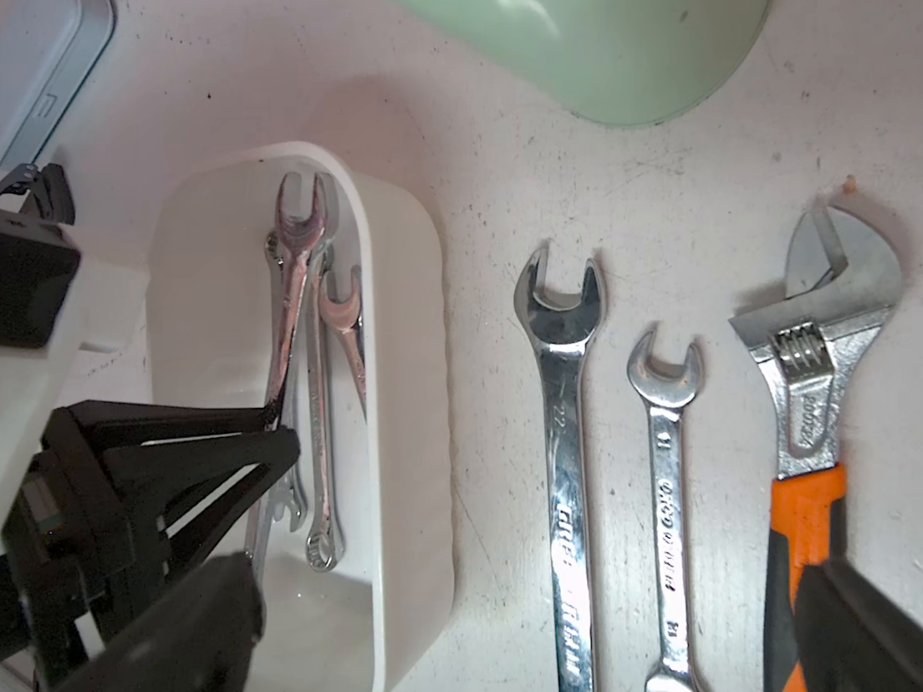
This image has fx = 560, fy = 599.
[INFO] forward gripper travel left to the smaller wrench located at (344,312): 21.1 centimeters
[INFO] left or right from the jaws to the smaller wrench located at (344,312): left
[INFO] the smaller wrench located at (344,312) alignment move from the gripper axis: left 11.2 centimeters; down 7.2 centimeters
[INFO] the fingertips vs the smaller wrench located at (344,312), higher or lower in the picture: lower
